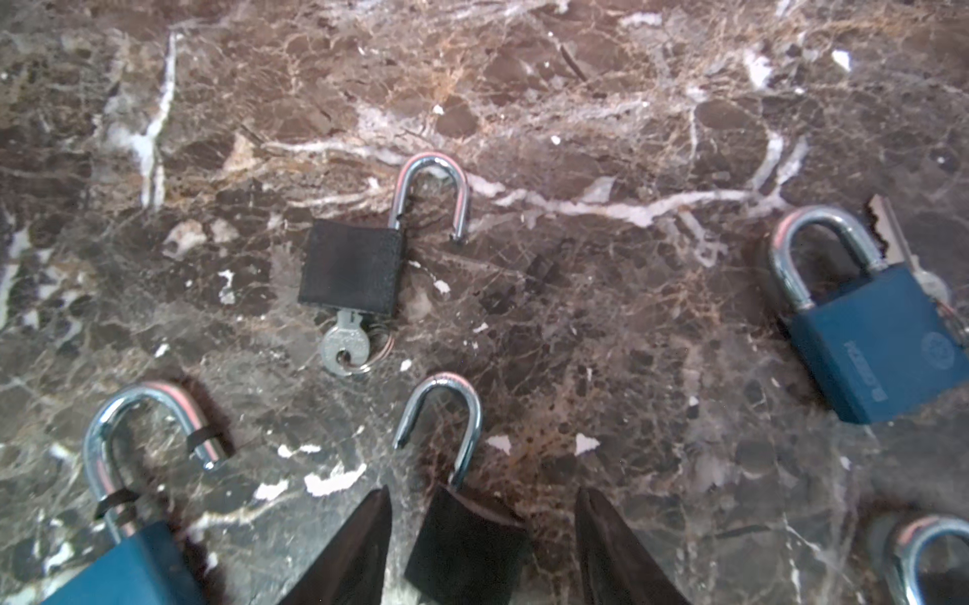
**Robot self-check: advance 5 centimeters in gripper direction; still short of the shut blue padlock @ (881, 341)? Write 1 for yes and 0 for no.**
0

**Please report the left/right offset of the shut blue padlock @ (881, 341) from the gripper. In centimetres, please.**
right 11.9 centimeters

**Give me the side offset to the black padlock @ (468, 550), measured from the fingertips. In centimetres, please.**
left 0.3 centimeters

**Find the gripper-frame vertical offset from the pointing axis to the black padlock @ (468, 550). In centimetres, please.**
down 1.5 centimeters

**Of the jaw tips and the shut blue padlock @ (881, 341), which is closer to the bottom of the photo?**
the jaw tips

